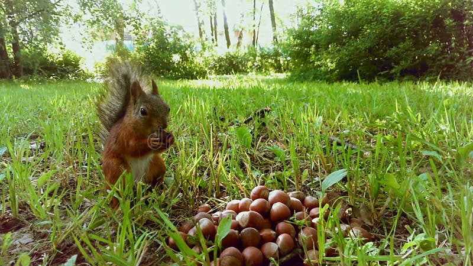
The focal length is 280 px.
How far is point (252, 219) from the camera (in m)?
0.269
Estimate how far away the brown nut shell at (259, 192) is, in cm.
31.3
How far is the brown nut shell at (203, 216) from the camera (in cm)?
28.3
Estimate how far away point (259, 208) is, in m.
0.285
